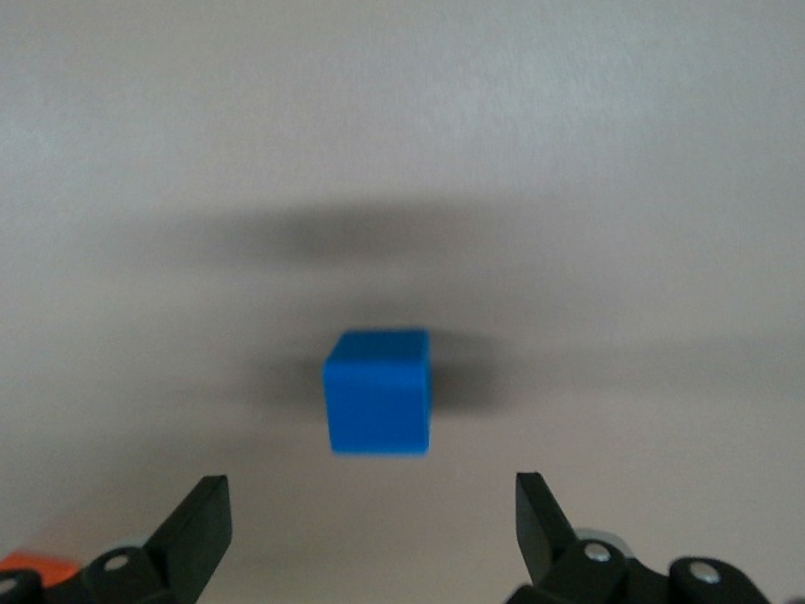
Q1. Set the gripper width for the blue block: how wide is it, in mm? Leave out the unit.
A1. 50

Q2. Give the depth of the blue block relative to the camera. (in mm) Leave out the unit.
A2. 228

